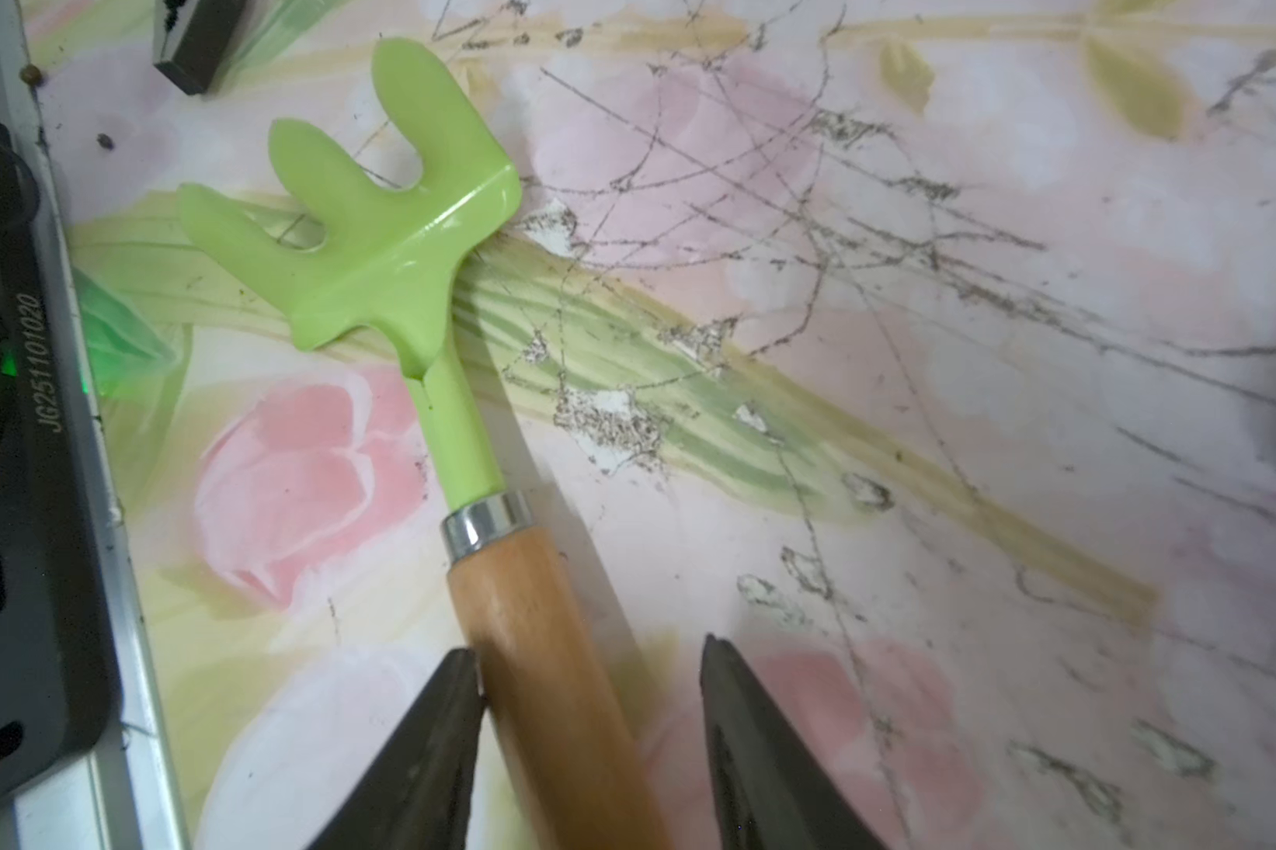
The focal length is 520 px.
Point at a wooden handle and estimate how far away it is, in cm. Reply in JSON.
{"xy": [569, 749], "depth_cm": 9.1}
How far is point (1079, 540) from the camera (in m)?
0.104
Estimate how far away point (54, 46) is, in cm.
19.2
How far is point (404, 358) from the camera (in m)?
0.128
